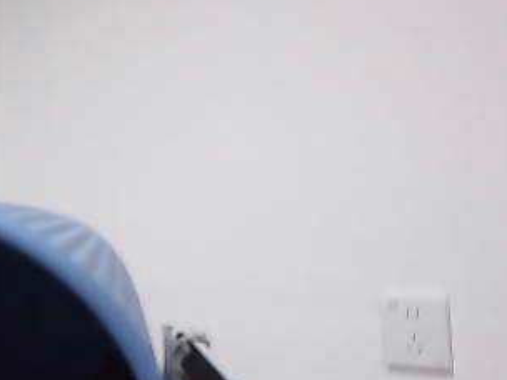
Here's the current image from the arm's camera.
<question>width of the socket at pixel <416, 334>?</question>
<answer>Looks like 8.8 centimeters.</answer>
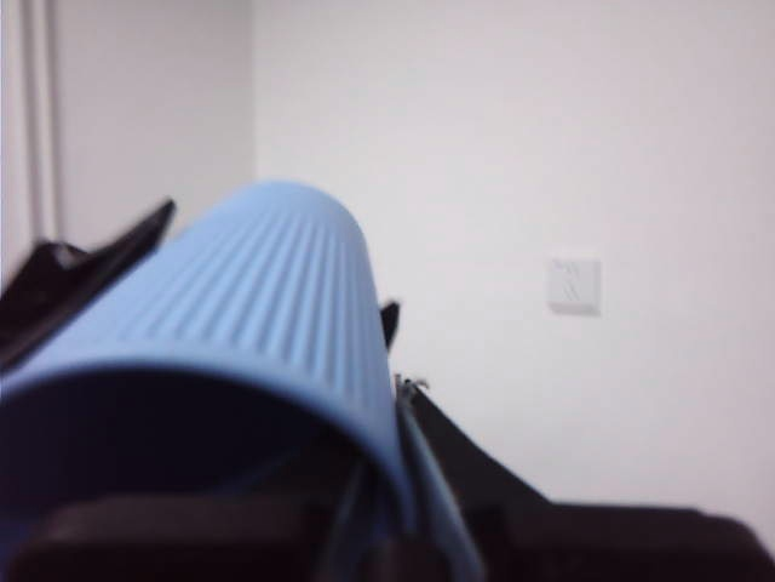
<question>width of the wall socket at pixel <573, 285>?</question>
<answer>Looks like 8.5 centimeters.</answer>
